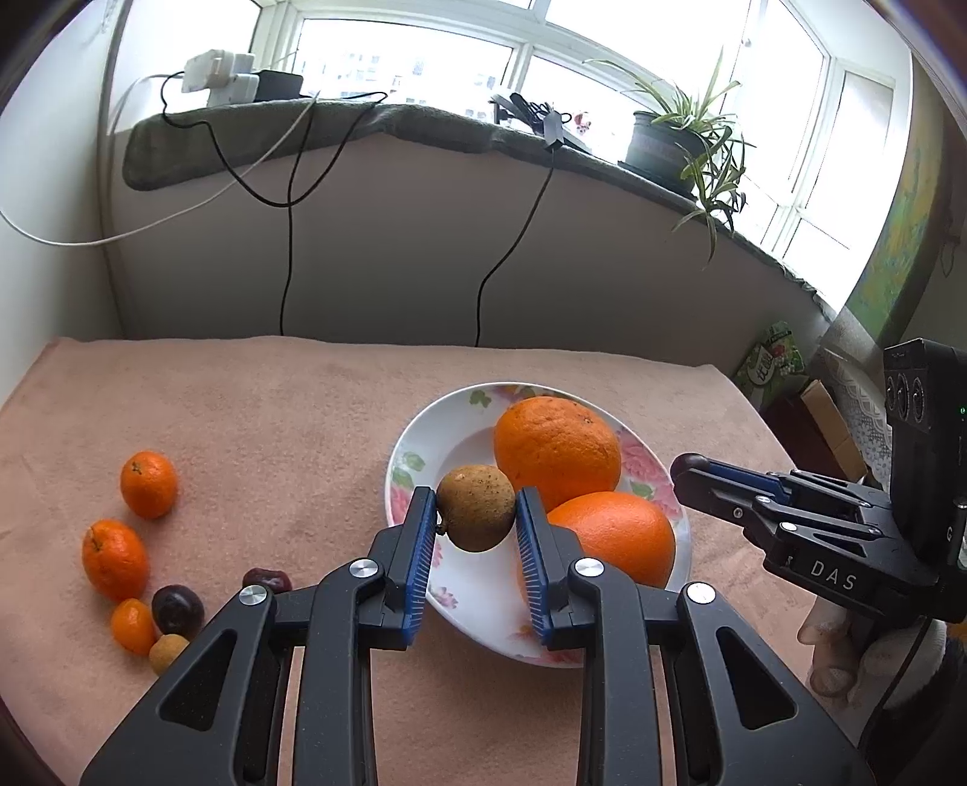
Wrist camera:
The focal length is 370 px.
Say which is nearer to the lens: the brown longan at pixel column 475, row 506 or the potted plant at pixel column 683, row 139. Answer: The brown longan
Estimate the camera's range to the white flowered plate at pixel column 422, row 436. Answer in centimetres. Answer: Approximately 20.4 centimetres
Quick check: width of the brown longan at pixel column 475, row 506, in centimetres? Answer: Approximately 2.4 centimetres
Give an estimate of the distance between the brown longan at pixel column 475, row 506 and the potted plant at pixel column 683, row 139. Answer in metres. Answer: Approximately 0.546 metres
